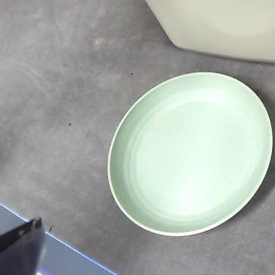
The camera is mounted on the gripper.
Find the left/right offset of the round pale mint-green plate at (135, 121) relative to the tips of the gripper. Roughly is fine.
Best guess: 35 mm to the left.
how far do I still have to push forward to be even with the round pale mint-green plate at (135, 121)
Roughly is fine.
It's 302 mm.
